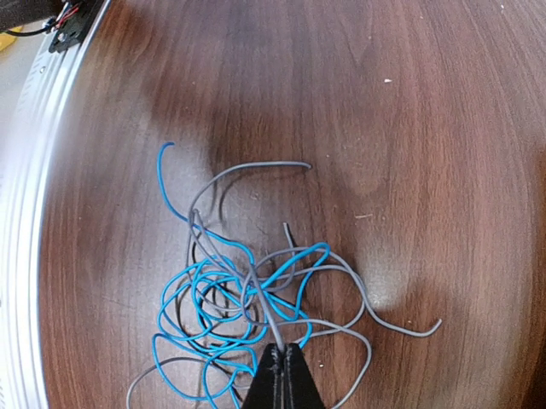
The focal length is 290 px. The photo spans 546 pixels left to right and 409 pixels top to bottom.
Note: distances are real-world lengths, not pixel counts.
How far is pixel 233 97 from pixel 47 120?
21.7cm

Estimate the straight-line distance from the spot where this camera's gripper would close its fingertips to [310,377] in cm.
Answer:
2.5

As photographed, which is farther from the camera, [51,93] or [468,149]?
[51,93]

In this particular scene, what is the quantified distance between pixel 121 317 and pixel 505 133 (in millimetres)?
280

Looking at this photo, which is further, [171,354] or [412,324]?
[171,354]

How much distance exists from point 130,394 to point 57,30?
418mm

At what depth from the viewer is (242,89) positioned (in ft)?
0.595

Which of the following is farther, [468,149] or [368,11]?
[368,11]

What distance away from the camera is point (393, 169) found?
0.152 m

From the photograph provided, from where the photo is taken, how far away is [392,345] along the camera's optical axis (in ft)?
0.437

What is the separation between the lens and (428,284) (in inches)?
5.35

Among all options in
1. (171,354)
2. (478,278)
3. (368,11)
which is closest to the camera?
(478,278)

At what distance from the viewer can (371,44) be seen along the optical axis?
17.0cm

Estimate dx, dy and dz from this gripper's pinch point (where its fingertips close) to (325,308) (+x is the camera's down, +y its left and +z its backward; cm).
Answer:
(0.1, -2.4, -5.3)

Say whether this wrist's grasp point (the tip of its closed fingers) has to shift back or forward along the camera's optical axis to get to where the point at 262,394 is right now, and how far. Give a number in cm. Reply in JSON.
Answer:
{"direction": "back", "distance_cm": 3.0}

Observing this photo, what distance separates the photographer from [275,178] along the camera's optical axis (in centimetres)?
16.4

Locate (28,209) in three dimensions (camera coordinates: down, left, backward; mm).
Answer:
(6, 242, -210)

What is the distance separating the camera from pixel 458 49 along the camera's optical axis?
0.157 metres

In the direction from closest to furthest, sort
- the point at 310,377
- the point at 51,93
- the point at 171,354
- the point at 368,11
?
the point at 310,377 < the point at 171,354 < the point at 368,11 < the point at 51,93

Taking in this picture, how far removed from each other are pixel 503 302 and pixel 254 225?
0.503ft

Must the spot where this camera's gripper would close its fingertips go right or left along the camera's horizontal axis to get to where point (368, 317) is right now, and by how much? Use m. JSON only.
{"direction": "right", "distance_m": 0.047}

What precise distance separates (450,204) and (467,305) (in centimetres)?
5.7

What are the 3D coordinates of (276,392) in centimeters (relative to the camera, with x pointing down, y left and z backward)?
(5.1, 0.0, -6.7)

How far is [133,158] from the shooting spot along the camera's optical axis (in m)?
0.189

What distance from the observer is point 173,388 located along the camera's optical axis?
15.0cm

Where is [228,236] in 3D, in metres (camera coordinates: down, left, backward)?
(0.019, 0.028, -0.163)

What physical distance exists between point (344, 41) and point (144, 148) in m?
0.158
